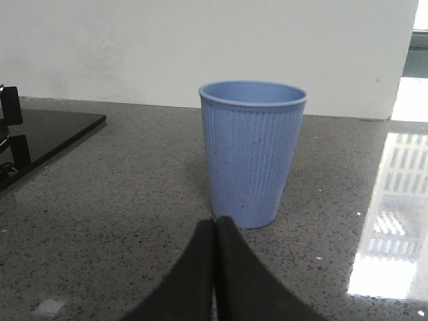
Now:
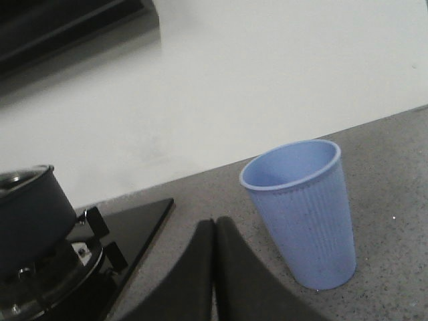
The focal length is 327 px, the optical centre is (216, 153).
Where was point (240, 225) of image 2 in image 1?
[171, 158]
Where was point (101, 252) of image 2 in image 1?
[5, 139]
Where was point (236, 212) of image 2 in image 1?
[170, 147]
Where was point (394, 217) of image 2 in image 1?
[320, 190]
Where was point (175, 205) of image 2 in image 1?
[106, 123]
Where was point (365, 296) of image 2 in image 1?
[276, 242]
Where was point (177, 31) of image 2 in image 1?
out of view
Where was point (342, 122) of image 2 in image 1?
hidden
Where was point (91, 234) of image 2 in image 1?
[1, 116]
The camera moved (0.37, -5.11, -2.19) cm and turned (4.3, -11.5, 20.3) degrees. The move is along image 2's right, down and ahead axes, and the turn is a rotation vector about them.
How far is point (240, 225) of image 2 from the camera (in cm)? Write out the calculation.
Match in image 1: (171, 158)
Lens distortion: small
Without the rotation = (171, 158) rotated by (-4.3, 11.5, -20.3) degrees = (244, 186)
Disparity in y = 186 - 225 = -39 px
Pixels from centre = 186 - 153 = 33 px
Depth = (focal length * move down - pixels from centre * move ahead) / disparity = (327 * (-5.11) - 33 * (-2.19)) / (-39) = (-1670.97 - (-72.27)) / (-39) = -1598.7 / (-39) = 41.0 cm
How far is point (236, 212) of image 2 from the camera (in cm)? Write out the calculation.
Match in image 1: (170, 147)
Lens distortion: small
Without the rotation = (170, 147) rotated by (-4.3, 11.5, -20.3) degrees = (240, 176)
Disparity in y = 176 - 212 = -36 px
Pixels from centre = 176 - 153 = 23 px
Depth = (focal length * move down - pixels from centre * move ahead) / disparity = (327 * (-5.11) - 23 * (-2.19)) / (-36) = (-1670.97 - (-50.37)) / (-36) = -1620.6 / (-36) = 45.0 cm
